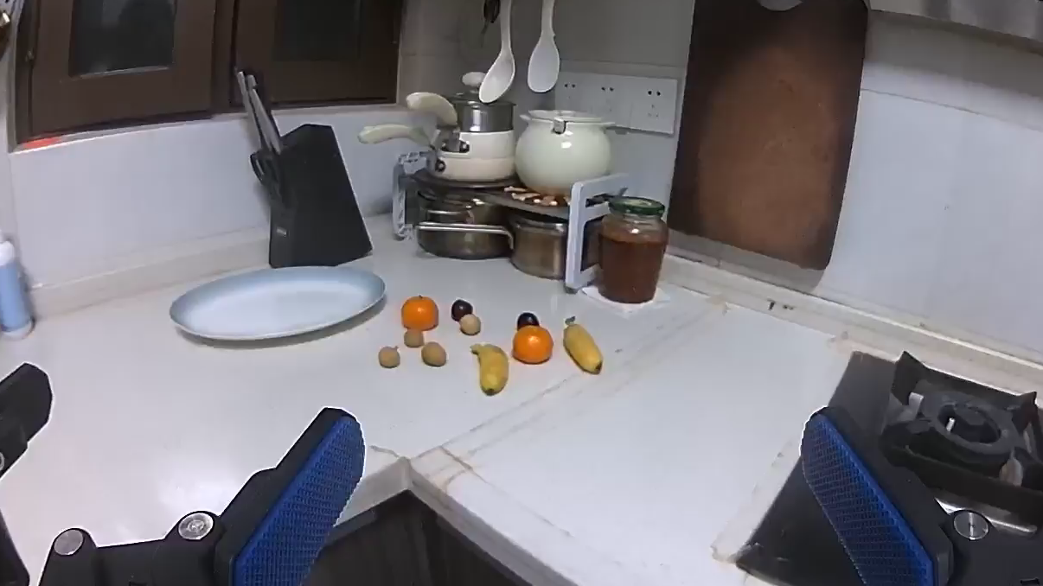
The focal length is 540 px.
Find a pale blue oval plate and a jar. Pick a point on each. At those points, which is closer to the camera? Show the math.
Pale blue oval plate: at (253, 306), depth ≈ 64.2 cm
Jar: at (633, 227), depth ≈ 75.5 cm
Depths: 64.2 < 75.5
Answer: pale blue oval plate
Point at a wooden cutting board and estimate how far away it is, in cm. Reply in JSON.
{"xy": [772, 83], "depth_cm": 70.5}
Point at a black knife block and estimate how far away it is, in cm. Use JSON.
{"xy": [316, 216], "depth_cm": 77.2}
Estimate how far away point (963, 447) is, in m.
0.372
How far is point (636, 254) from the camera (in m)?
0.757
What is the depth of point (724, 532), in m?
0.357
